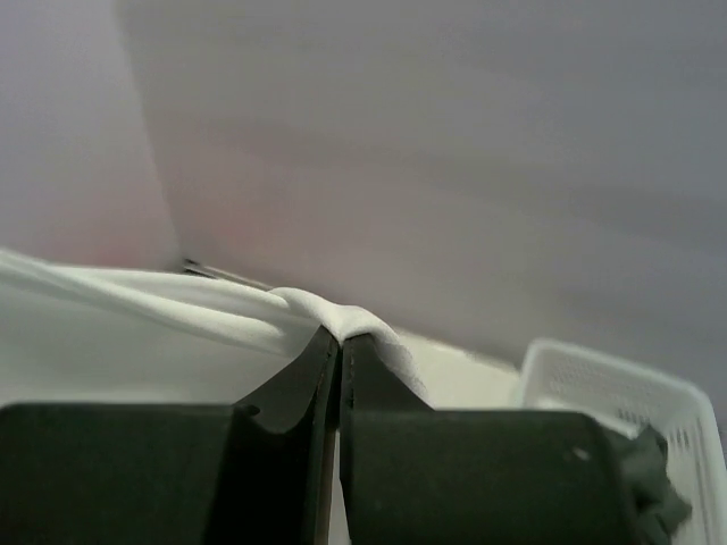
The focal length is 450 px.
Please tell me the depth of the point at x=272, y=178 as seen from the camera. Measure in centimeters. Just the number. 88.6
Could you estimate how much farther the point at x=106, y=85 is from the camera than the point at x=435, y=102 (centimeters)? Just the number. 18.5
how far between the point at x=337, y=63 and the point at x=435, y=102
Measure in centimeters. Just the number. 17.2
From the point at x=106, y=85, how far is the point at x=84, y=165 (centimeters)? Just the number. 16.0
